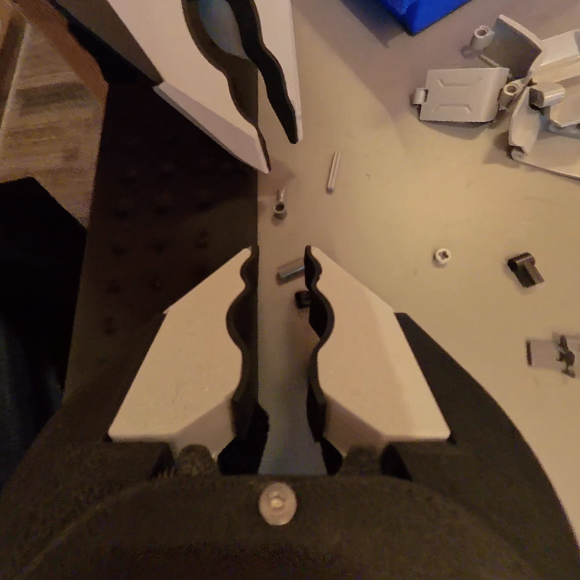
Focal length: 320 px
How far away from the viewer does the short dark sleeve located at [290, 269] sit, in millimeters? 174 millimeters
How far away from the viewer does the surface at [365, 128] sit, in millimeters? 190 millimeters
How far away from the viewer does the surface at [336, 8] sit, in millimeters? 212 millimeters
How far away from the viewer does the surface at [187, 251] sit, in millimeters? 167 millimeters
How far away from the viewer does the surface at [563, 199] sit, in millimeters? 165 millimeters
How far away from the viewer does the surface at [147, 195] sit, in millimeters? 177 millimeters
